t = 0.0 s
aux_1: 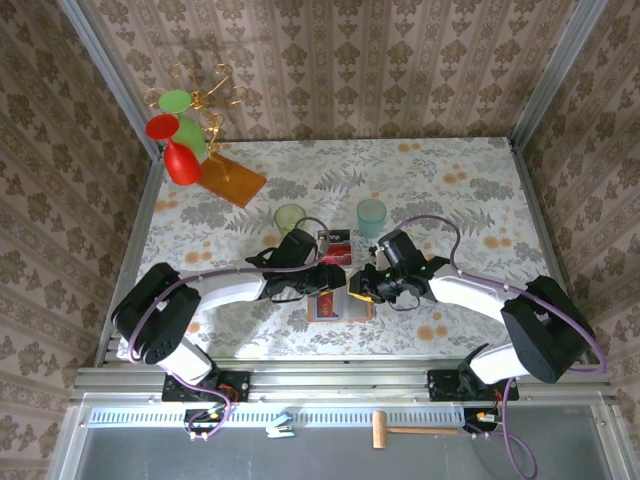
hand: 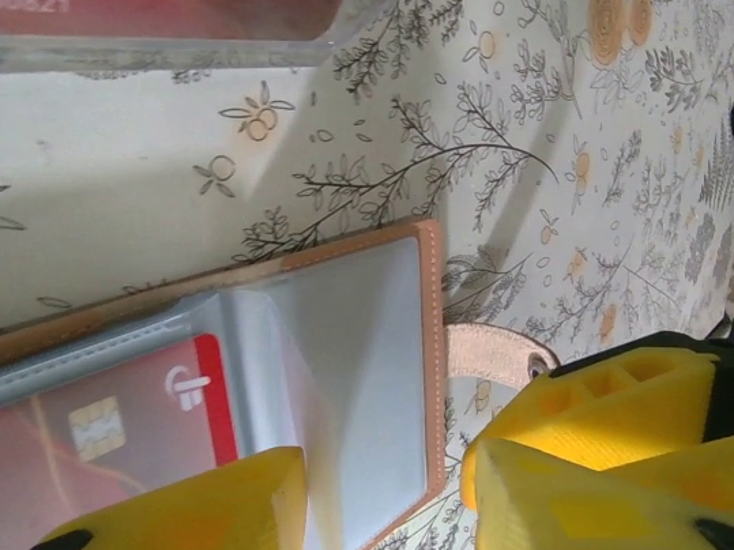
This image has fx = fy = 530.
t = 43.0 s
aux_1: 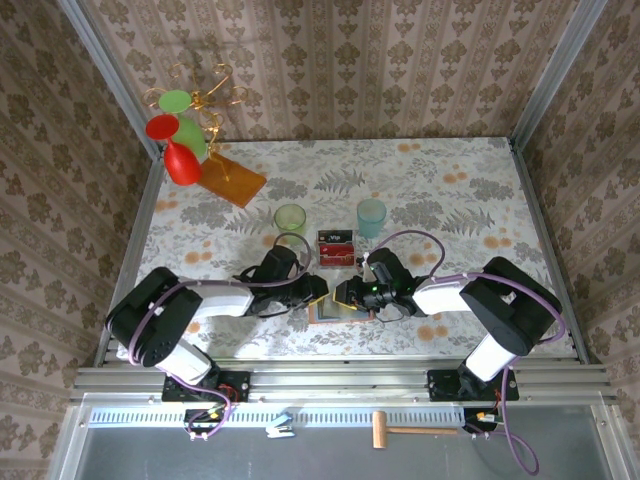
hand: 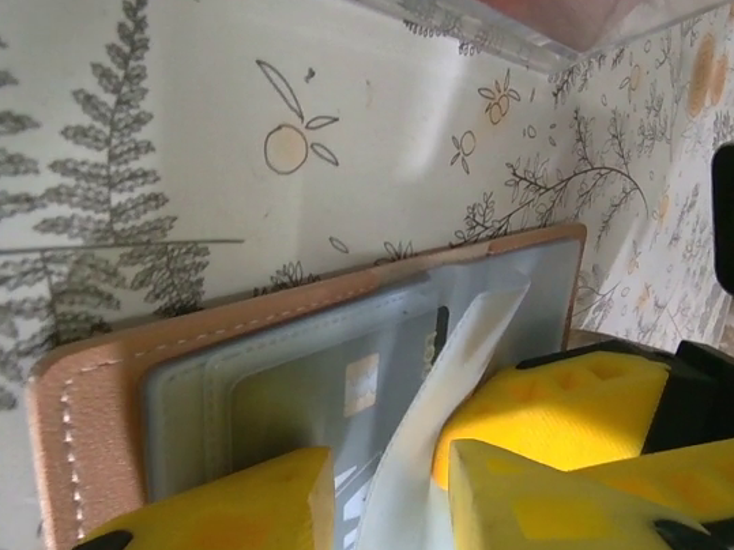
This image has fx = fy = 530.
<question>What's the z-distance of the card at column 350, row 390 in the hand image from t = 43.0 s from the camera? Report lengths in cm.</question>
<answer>10.1</answer>
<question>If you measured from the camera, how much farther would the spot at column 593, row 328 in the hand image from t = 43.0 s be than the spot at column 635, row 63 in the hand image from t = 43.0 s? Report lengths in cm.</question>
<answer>3.7</answer>
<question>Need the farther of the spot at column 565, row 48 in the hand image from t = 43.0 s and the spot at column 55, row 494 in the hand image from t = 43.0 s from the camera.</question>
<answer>spot at column 565, row 48 in the hand image from t = 43.0 s</answer>
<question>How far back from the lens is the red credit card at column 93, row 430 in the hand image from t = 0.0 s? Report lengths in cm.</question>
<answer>10.0</answer>
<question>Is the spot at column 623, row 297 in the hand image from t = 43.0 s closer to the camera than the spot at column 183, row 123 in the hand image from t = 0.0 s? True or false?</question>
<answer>False</answer>
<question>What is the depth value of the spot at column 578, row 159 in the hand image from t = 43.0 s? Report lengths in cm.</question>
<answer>16.9</answer>
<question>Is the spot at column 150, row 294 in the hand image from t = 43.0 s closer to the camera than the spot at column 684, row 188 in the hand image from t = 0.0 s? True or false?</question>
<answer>True</answer>
